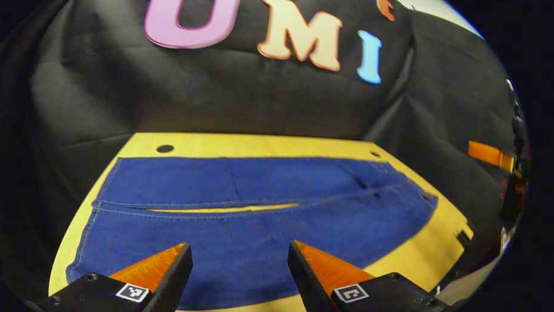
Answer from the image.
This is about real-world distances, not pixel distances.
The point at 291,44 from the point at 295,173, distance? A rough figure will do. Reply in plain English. Straight-line distance, the point at 291,44 to the point at 295,173: 45 centimeters.
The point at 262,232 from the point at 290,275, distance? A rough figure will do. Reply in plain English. Straight-line distance, the point at 262,232 to the point at 290,275: 9 centimeters.
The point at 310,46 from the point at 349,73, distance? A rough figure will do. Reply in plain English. Straight-line distance, the point at 310,46 to the point at 349,73: 19 centimeters.
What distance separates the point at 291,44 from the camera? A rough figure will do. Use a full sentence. The point at 291,44 lies at roughly 52 centimeters from the camera.
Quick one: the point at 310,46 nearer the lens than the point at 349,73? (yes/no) yes
